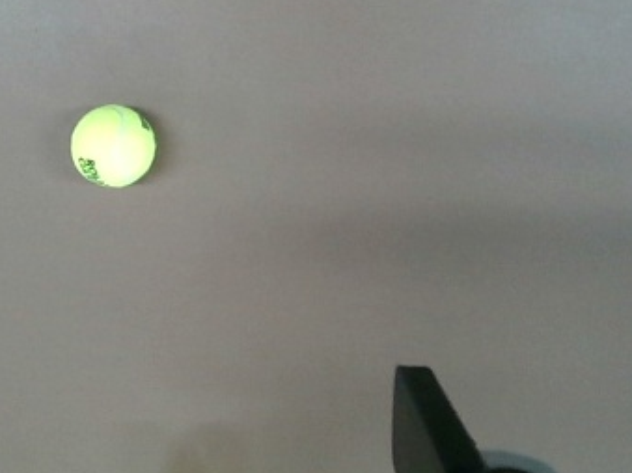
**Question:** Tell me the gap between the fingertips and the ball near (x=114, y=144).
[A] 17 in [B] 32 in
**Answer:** A

